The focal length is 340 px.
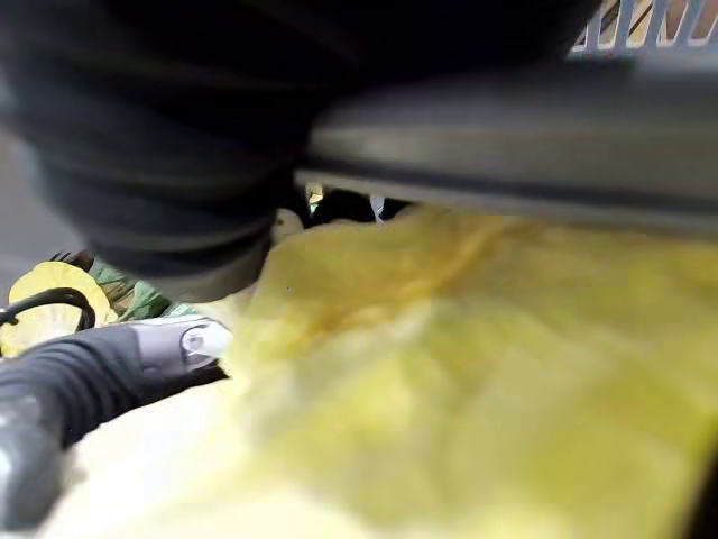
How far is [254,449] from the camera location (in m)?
0.112

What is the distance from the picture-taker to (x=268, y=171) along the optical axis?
0.198 feet

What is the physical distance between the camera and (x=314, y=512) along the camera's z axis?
105 mm

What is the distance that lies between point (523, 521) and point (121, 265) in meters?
0.118

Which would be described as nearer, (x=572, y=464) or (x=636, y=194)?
(x=636, y=194)

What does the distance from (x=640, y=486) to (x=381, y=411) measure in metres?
0.077

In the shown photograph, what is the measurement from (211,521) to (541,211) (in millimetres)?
123

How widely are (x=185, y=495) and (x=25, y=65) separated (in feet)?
0.385

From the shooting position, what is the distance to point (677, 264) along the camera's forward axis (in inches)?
5.19

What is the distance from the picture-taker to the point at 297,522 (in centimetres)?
10.4

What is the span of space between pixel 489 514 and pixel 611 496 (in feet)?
0.117

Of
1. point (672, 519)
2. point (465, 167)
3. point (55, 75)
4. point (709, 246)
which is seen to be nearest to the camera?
point (55, 75)

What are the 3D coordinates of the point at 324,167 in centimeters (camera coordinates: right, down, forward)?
(-0.5, -2.4, 7.2)

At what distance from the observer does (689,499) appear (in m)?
0.092

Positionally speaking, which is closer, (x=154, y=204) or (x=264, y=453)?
(x=154, y=204)

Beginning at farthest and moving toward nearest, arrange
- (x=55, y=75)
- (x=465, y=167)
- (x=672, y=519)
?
(x=672, y=519)
(x=465, y=167)
(x=55, y=75)

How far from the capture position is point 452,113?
2.17 inches

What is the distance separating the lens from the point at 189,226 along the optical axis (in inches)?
2.37

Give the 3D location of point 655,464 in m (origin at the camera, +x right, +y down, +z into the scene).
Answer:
(0.093, 0.055, 0.102)

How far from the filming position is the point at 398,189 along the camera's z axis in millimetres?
70

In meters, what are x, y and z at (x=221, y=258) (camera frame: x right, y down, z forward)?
(-0.026, -0.005, 0.070)

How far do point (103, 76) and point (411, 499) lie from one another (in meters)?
0.119

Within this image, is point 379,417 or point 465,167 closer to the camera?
point 465,167
